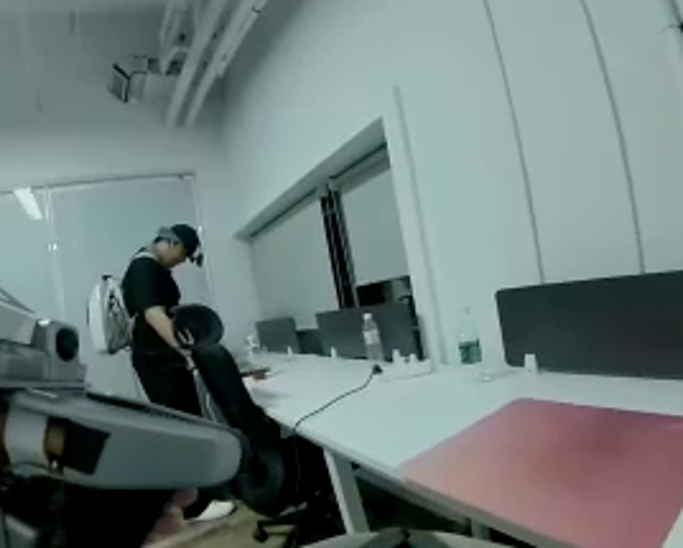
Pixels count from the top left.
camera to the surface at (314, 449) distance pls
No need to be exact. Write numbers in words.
One hundred thirty-six centimetres.
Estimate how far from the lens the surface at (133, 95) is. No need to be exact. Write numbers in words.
Three hundred seven centimetres.
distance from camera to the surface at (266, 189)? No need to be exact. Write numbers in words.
Two hundred sixty-six centimetres.
